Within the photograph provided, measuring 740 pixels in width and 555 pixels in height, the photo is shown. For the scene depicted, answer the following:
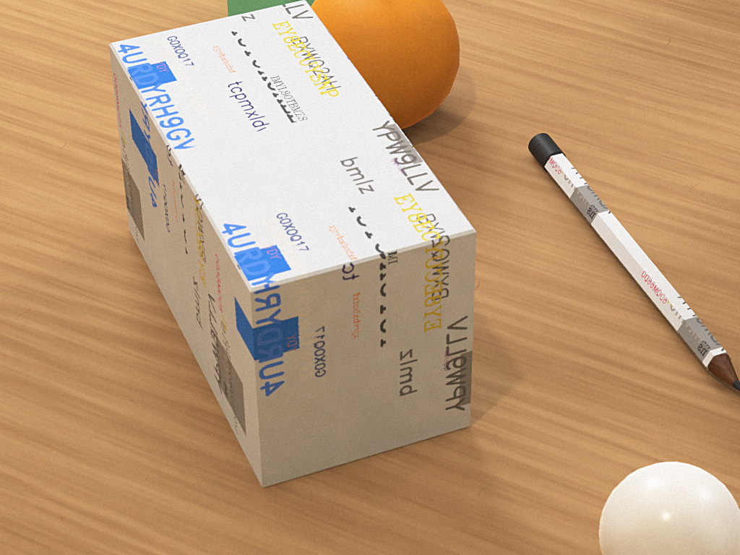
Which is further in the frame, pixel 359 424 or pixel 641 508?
pixel 359 424

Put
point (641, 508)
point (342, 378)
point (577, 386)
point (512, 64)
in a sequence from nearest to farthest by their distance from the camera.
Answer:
1. point (641, 508)
2. point (342, 378)
3. point (577, 386)
4. point (512, 64)

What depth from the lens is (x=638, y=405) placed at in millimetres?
612

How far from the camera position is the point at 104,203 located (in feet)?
2.28

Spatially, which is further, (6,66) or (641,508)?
(6,66)

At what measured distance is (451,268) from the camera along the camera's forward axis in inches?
22.07

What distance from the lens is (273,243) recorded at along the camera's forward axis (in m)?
0.55

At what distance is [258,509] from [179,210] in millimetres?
94

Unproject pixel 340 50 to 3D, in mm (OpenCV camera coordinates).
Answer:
(-9, -73, 627)

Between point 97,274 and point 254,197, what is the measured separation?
0.376 ft

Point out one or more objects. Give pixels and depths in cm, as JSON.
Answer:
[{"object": "pencil", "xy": [634, 259], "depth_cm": 65.4}]

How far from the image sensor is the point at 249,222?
55.9cm

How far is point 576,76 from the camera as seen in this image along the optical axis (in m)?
0.75

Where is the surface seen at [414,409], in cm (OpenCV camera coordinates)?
(1.3, 4.0, 59.0)

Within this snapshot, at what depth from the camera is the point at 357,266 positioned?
0.55 m

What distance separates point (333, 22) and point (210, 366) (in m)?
0.15

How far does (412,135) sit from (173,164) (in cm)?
15.8

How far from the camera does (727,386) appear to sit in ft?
2.03
